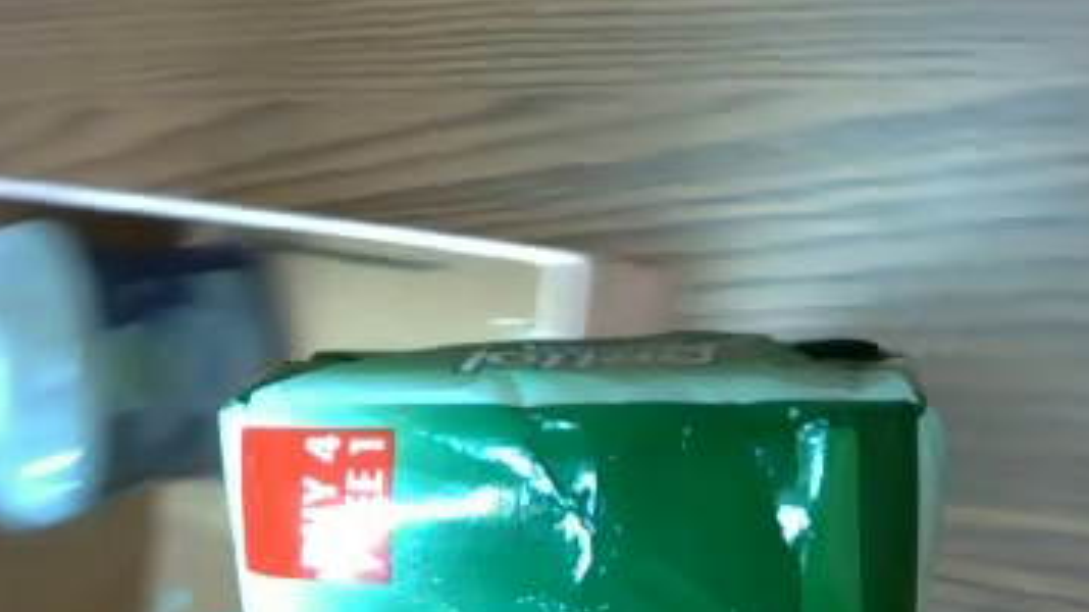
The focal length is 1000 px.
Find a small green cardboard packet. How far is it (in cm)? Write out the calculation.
Position in the image: (588, 537)
Edges: (243, 602), (919, 602)
Size in the image = 919 - 243 = 676 px
True size ≈ 4.9 cm
Depth = focal length × true size / size in the image = 1000 × 4.9 / 676 = 7.2 cm
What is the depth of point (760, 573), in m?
0.07
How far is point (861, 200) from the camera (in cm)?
29.3
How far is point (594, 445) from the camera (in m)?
0.07
